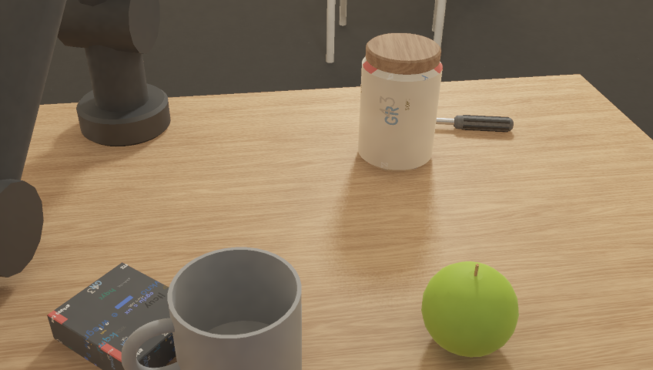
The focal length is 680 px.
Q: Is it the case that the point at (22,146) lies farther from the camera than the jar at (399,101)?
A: No
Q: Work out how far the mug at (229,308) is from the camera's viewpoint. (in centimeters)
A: 53.5
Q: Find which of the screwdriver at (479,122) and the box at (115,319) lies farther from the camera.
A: screwdriver
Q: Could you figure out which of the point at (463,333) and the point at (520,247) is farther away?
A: point at (520,247)
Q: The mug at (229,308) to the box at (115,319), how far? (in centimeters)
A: 8.6
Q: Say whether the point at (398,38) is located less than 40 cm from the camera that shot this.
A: No
